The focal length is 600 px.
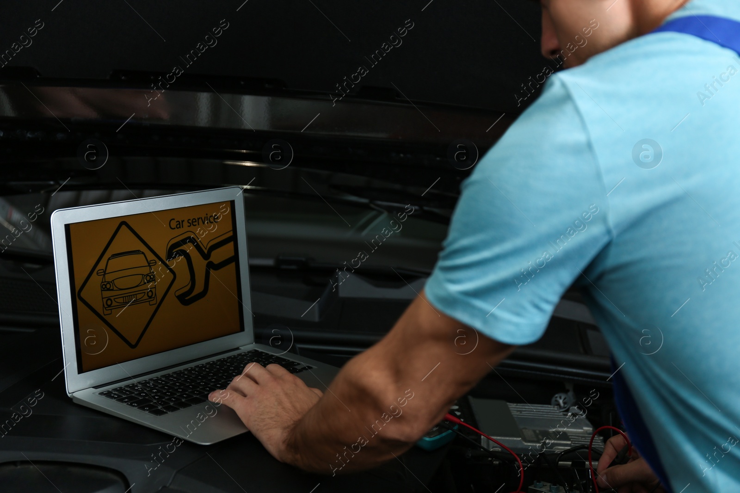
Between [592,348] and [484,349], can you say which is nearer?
[484,349]

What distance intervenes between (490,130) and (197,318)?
2.31 ft

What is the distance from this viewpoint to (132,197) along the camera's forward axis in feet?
4.96

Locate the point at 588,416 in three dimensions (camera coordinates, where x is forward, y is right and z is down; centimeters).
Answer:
(126, 46, 36)

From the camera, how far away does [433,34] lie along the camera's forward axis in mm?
1399

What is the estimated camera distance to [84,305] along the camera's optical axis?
102 centimetres

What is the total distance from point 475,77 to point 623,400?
3.14 ft

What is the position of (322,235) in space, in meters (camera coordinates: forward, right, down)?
(1.58, -0.13, -0.03)

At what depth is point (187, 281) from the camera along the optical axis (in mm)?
1157

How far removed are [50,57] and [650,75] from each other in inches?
56.0

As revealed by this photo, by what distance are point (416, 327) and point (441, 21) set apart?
3.35 feet

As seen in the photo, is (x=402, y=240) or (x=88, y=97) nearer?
(x=88, y=97)

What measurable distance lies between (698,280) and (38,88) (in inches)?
47.9

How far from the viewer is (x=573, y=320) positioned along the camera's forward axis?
1.49 metres

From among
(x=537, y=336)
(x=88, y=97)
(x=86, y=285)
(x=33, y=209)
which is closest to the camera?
(x=537, y=336)

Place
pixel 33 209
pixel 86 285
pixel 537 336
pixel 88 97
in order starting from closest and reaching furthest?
pixel 537 336 < pixel 86 285 < pixel 88 97 < pixel 33 209

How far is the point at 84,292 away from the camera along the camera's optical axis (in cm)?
102

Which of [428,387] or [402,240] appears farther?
[402,240]

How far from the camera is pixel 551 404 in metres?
1.28

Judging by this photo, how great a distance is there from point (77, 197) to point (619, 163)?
4.59ft

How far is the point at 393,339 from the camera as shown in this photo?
605mm

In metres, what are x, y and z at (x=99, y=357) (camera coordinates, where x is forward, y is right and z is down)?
(1.04, -0.47, 0.19)

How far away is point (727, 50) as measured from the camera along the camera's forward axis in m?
0.53
